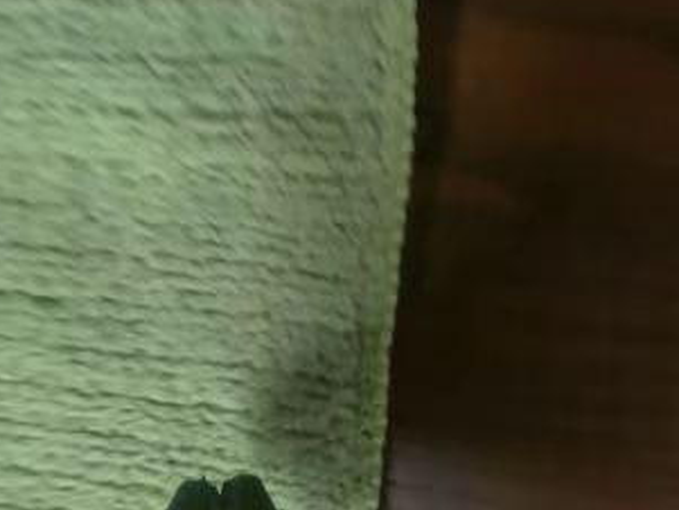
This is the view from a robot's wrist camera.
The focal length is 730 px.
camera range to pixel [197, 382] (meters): 0.11
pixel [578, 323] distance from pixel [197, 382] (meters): 0.05
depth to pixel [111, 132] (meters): 0.11
